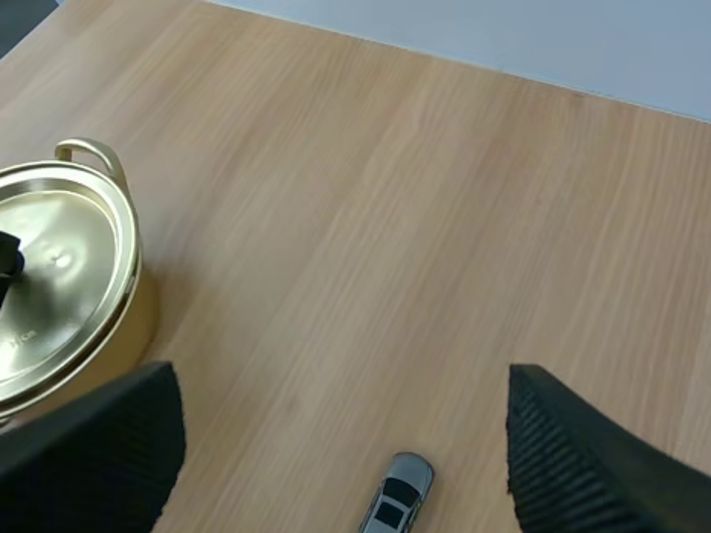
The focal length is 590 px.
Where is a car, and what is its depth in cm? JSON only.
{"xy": [402, 494], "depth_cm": 33.1}
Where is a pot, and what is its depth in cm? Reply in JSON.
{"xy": [73, 326], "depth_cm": 34.5}
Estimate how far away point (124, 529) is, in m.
0.093
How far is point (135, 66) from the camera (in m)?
0.570
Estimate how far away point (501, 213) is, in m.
0.443
